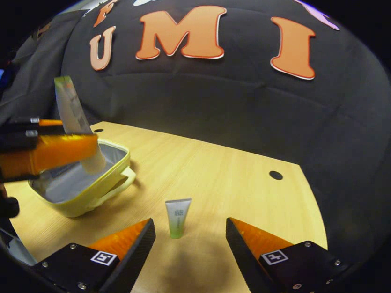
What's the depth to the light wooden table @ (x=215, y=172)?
0.461 m

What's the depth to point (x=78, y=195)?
0.204 m

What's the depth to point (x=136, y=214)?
0.280 m

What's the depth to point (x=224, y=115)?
0.550 m

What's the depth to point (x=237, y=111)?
0.523 m

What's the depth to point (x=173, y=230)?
0.217 m

